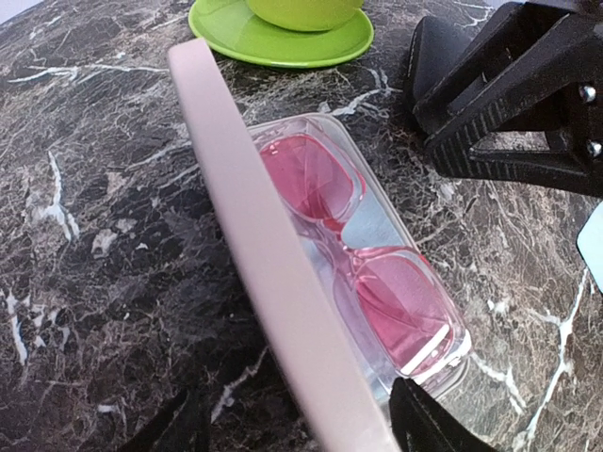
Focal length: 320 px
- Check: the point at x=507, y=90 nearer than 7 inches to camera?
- yes
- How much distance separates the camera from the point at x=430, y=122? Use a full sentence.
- The camera's distance to the point at x=430, y=122 comes out to 5.5 inches.
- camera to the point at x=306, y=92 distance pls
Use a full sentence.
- The point at x=306, y=92 lies at roughly 8.2 inches from the camera.
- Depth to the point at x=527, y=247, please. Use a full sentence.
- In this image, the depth of the point at x=527, y=247 is roughly 7.1 inches.
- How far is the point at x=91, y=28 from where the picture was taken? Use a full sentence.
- The point at x=91, y=28 lies at roughly 8.7 inches from the camera.
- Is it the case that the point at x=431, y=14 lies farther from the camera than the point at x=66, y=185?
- yes
